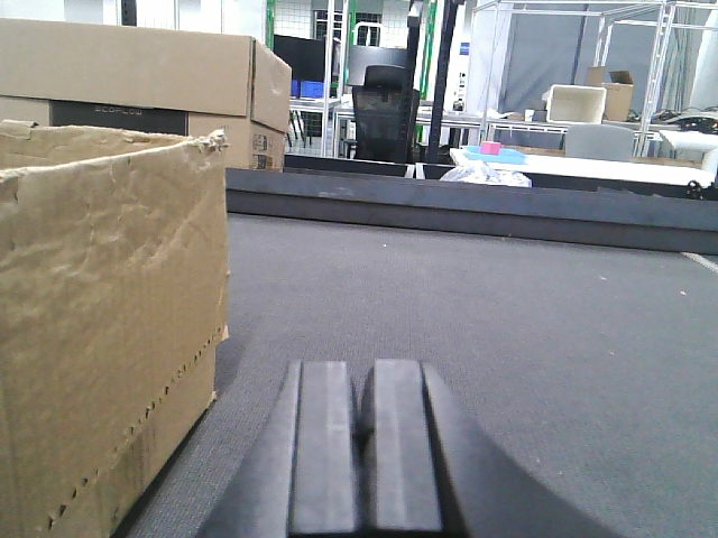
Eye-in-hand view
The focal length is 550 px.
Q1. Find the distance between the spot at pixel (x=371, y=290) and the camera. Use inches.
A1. Looks like 26.3 in.

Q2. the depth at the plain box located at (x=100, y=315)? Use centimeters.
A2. Its depth is about 24.5 cm.

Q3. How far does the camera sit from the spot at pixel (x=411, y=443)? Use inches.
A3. I'd estimate 3.4 in.

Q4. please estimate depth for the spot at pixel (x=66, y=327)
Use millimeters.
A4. It's 221 mm away.

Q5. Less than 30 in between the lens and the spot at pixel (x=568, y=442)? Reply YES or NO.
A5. YES

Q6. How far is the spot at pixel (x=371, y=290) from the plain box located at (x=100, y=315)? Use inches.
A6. roughly 17.4 in

